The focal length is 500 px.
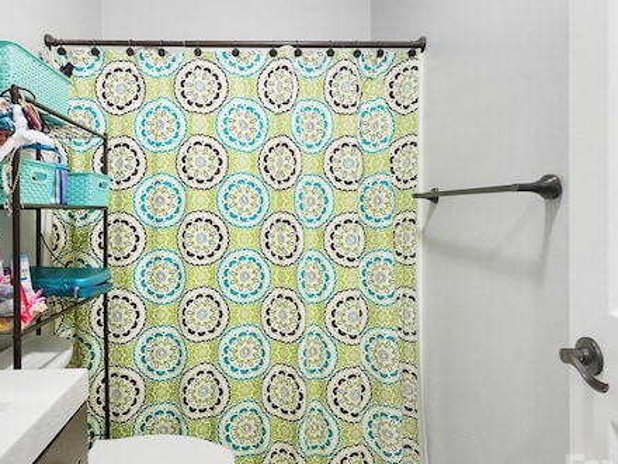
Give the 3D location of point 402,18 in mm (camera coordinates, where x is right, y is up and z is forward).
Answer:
(393, 910, 2175)

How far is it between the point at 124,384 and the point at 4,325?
31.5 inches

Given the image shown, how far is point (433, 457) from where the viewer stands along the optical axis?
1.93 metres

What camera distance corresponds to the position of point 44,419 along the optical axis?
77 cm

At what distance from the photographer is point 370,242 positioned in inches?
76.6

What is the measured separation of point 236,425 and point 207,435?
0.12m

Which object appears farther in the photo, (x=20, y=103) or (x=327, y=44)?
(x=327, y=44)

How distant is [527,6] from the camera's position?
1278mm

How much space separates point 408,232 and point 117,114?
1195 mm

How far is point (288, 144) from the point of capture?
1893 mm

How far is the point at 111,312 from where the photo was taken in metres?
1.81

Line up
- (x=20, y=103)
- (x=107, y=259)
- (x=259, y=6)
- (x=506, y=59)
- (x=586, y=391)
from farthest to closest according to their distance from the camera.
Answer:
(x=259, y=6), (x=107, y=259), (x=506, y=59), (x=20, y=103), (x=586, y=391)

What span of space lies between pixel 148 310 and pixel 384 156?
108 cm

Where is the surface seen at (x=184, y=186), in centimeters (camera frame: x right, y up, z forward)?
(-47, 17, 184)

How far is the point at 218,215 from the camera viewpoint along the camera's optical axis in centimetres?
186

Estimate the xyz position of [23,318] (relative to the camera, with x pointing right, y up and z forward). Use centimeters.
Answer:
(-71, -21, 116)

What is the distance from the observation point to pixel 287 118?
1.89 metres

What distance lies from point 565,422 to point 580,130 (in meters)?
0.68

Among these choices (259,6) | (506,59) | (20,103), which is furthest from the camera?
(259,6)

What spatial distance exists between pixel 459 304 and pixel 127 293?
1192 millimetres

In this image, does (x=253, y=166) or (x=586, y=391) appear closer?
(x=586, y=391)

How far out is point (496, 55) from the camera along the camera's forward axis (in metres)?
1.43

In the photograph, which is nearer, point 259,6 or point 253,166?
point 253,166
